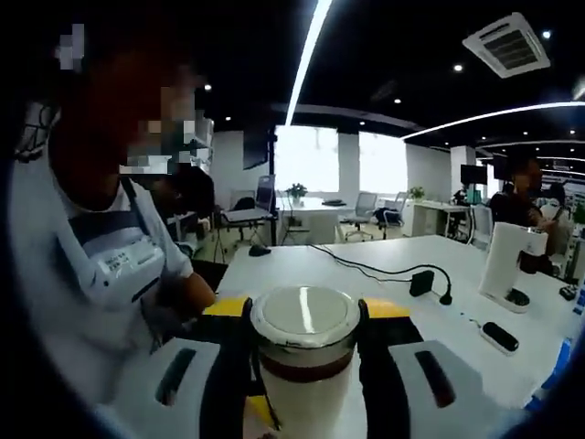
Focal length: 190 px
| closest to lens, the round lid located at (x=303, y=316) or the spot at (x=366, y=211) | The round lid located at (x=303, y=316) |
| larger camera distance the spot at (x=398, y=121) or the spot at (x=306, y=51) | The spot at (x=398, y=121) |
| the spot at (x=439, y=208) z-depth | 3.01m |
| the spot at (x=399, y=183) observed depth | 5.43m |
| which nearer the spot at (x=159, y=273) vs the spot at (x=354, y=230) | The spot at (x=159, y=273) |
